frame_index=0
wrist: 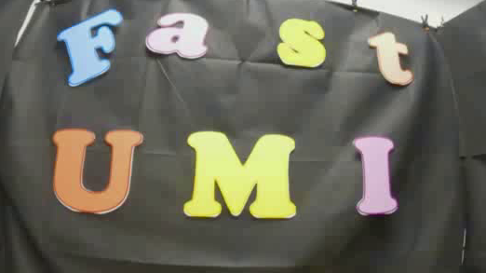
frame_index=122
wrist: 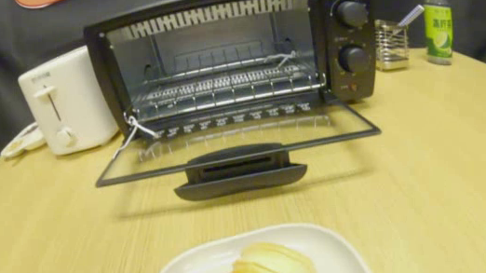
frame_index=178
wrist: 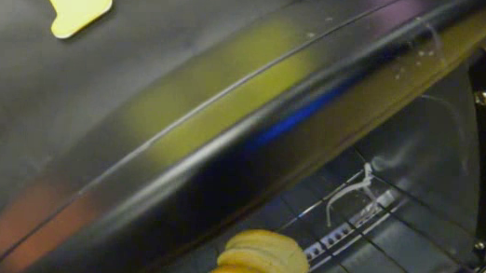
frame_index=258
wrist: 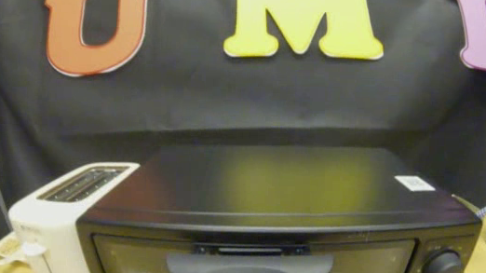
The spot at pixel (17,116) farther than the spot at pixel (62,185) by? roughly 11.1 inches
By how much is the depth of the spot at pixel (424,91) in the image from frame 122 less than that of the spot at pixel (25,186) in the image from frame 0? 16.9 inches
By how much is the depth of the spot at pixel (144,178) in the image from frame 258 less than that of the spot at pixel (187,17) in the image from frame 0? 34.7 inches
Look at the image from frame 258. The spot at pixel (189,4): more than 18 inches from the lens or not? yes
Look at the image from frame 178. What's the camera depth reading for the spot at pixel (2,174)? roughly 15.3 inches
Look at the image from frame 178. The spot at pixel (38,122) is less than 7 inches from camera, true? no
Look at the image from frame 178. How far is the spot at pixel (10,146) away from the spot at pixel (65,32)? roughly 8.9 inches
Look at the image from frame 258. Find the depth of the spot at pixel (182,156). roughly 14.3 inches
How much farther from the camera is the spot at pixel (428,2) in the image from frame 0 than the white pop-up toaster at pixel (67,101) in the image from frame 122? 41.6 inches
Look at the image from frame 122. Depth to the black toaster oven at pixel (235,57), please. roughly 20.6 inches
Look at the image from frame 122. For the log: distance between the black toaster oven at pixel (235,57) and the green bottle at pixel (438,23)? roughly 15.6 inches
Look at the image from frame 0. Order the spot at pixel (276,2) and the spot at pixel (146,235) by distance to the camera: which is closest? the spot at pixel (146,235)
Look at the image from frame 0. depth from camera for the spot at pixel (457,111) roughly 42.1 inches
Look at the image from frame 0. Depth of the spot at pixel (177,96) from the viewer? roughly 40.9 inches
